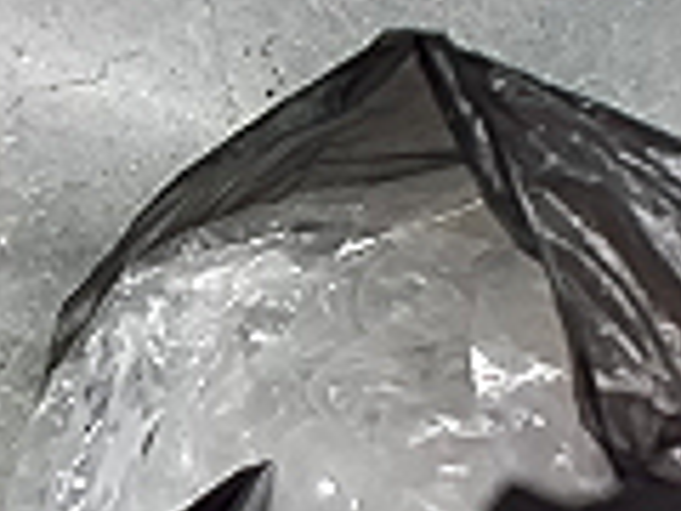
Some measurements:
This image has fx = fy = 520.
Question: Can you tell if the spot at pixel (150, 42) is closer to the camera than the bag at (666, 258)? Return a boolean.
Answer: False

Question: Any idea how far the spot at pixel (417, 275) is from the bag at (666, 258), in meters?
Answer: 0.06 meters.

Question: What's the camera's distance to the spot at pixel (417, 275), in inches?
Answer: 6 inches.

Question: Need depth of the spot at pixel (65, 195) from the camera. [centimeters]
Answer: 21 centimeters.

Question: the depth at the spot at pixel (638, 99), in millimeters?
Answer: 385 millimeters.

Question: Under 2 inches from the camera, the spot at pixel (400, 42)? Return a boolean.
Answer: False

